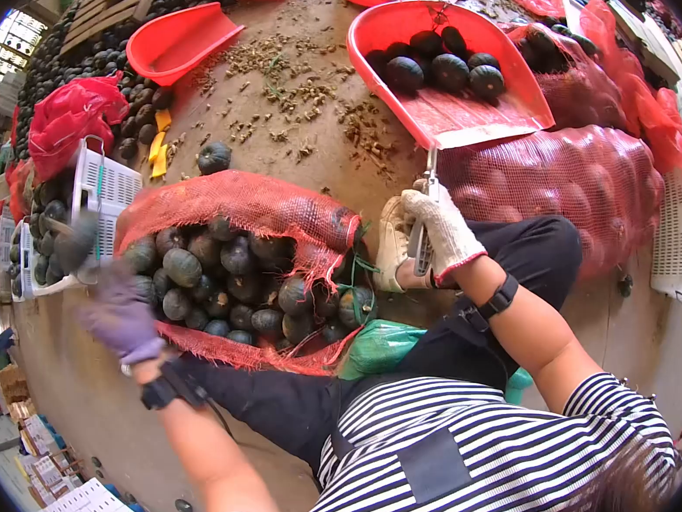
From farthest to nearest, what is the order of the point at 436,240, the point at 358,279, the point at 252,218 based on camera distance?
the point at 358,279 > the point at 252,218 > the point at 436,240

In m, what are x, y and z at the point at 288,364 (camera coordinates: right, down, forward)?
(-0.120, 0.248, 0.573)

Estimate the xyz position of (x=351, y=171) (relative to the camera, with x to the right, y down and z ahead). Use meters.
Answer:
(0.029, -0.226, 0.697)

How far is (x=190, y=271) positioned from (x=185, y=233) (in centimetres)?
15.8

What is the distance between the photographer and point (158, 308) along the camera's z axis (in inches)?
23.17

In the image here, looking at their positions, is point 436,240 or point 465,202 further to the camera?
point 465,202

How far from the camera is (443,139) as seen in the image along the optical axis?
0.462m

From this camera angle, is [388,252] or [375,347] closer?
[375,347]

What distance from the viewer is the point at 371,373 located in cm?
44.5

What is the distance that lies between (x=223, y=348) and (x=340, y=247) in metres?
0.408

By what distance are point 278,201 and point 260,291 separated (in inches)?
10.49

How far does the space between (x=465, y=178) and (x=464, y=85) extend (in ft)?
0.990

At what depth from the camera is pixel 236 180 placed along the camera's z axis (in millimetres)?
610

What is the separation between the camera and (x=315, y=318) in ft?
2.141

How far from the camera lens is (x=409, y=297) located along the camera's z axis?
669 mm

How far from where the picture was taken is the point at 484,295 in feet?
1.005

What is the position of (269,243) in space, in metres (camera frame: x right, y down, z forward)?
(-0.160, -0.028, 0.585)

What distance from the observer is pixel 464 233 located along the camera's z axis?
31.8cm

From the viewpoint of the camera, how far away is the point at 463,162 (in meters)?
0.485

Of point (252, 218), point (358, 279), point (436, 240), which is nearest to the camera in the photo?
point (436, 240)

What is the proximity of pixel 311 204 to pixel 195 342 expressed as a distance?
487 mm

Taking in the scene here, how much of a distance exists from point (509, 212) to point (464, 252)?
0.847 feet
